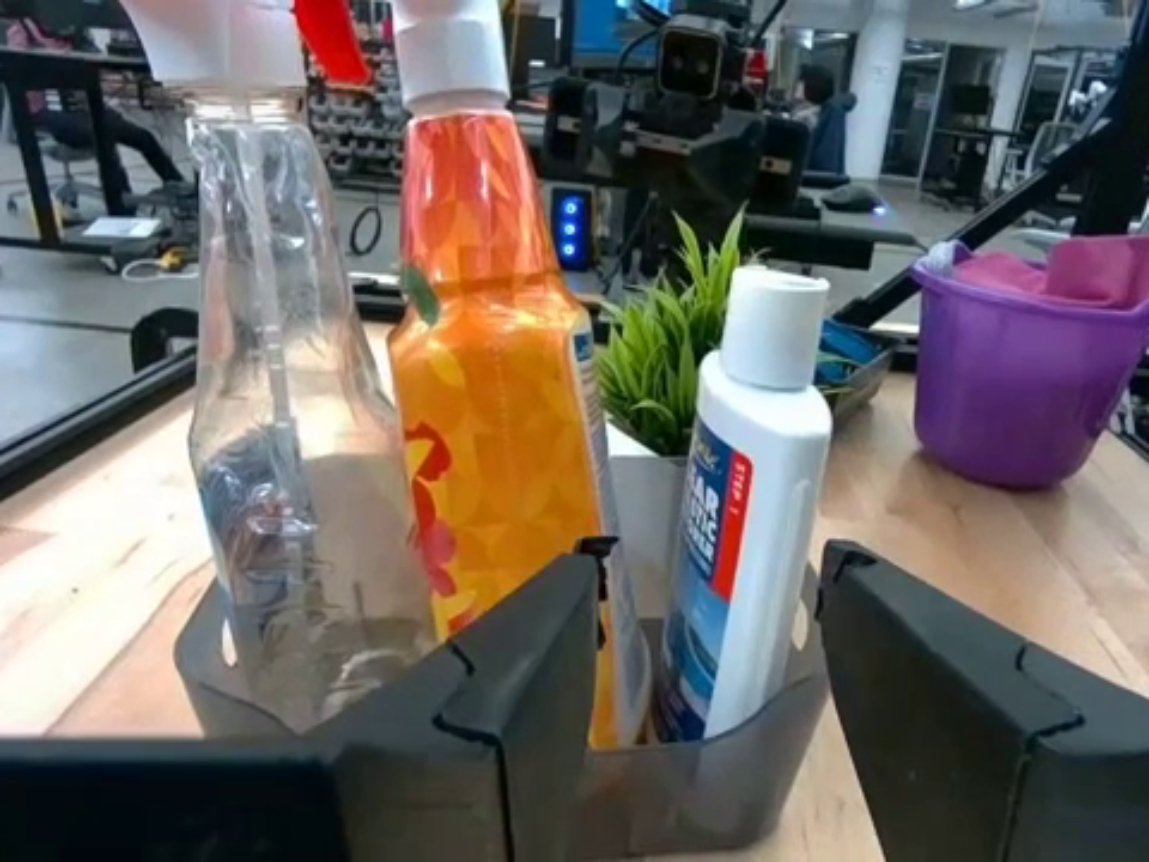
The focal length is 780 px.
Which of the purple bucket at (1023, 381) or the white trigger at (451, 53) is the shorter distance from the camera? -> white trigger
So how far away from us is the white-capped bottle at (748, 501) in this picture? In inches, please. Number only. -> 8.2
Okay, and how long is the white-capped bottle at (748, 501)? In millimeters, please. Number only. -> 138
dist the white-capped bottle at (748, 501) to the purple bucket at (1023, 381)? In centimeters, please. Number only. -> 34.6
